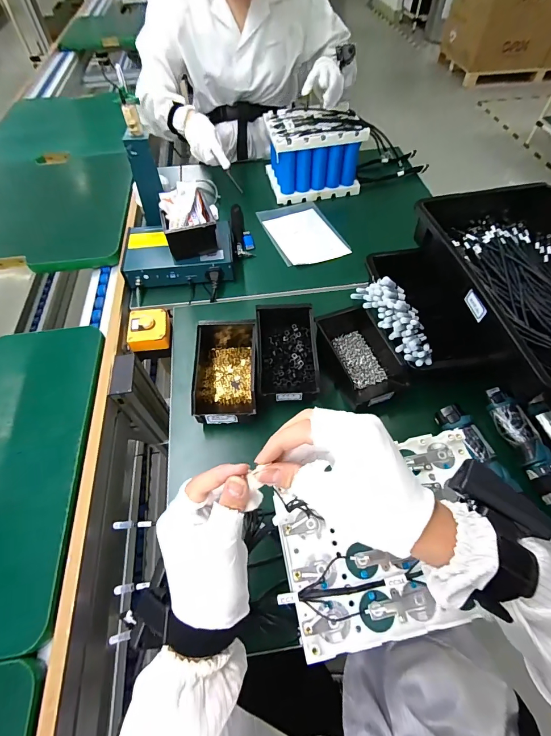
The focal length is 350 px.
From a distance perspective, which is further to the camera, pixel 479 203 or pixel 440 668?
pixel 479 203

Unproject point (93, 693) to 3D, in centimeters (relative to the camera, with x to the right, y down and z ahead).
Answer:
(-22.7, 40.6, 43.2)

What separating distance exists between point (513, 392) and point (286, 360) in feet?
1.25

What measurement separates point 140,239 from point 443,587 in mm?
788

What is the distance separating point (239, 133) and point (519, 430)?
3.396 ft

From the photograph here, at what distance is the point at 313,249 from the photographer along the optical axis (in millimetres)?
840

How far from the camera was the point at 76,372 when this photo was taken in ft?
2.28

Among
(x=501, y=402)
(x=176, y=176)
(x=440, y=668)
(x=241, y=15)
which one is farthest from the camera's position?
(x=176, y=176)

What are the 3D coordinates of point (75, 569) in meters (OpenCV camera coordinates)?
(-0.256, 0.258, 0.443)

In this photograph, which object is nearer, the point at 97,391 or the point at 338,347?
the point at 97,391

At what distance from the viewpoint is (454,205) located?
0.71 meters

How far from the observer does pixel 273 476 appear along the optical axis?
10.44 inches

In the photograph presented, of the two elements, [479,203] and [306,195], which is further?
[306,195]

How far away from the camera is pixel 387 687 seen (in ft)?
1.48

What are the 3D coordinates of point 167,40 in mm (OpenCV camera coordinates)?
(-266, -803, 849)

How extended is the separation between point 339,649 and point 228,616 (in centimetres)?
12.1

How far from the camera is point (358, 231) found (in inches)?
38.58

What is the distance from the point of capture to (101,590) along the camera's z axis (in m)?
0.49

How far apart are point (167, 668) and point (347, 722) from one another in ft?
1.11

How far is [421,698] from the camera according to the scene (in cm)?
42.5

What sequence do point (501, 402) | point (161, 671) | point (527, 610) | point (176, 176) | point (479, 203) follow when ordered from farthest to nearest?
1. point (176, 176)
2. point (479, 203)
3. point (501, 402)
4. point (161, 671)
5. point (527, 610)

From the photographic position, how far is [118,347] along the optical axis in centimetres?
65.4

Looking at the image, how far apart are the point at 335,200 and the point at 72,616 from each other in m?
1.03
